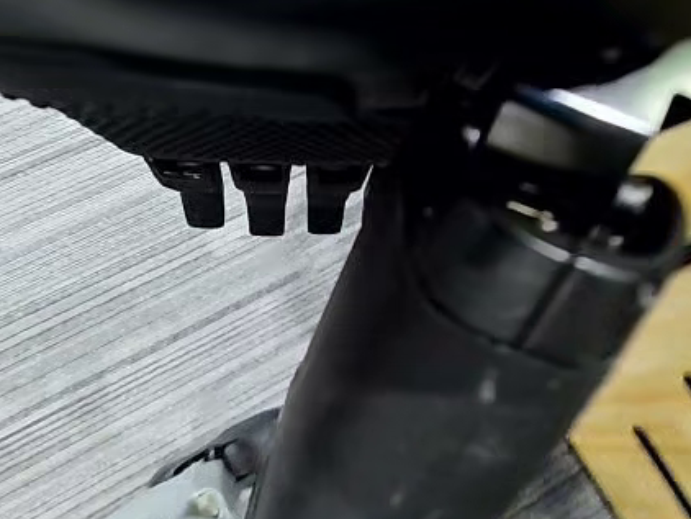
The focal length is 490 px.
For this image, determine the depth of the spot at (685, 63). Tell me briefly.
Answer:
The distance from the camera to the spot at (685, 63) is 0.055 m.
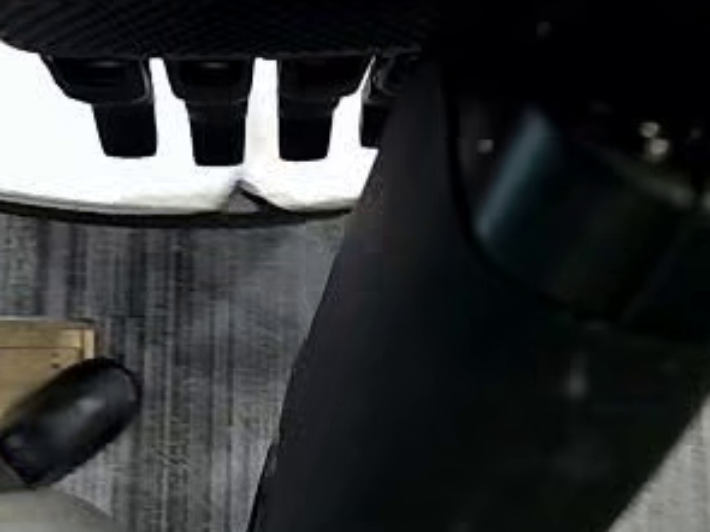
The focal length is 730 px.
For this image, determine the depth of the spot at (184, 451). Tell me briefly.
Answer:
The distance from the camera to the spot at (184, 451) is 0.614 m.
